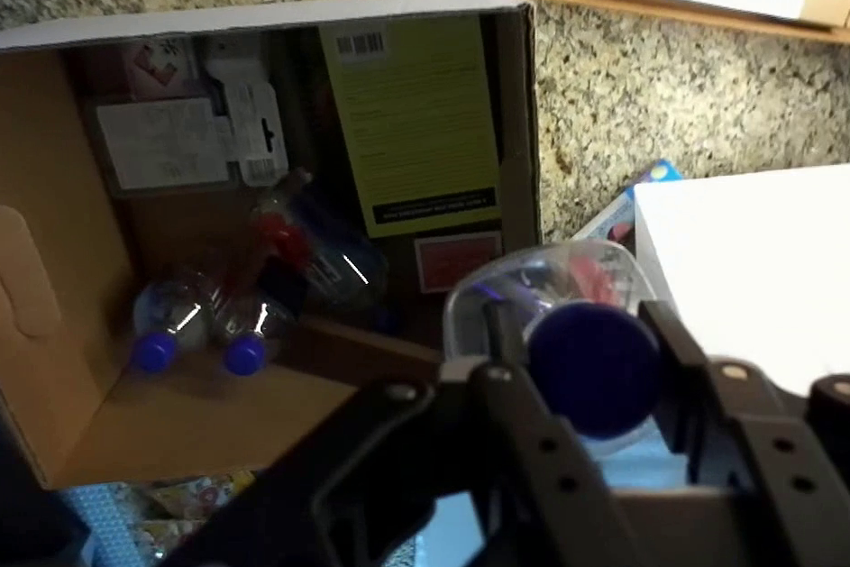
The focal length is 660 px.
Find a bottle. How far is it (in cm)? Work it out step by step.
Position in the image: (260, 312)
Opposite edges: (235, 295), (281, 340)
Apparent size = sqrt((281 - 235)^2 + (340 - 295)^2) = 64 px
Real size ≈ 5.8 cm
Depth = focal length * real size / apparent size = 660 * 5.8 / 64 = 59.8 cm
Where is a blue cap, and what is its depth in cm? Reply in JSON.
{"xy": [156, 348], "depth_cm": 54.0}
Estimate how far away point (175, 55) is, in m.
0.550
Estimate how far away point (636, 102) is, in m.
0.656
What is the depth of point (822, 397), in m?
0.120
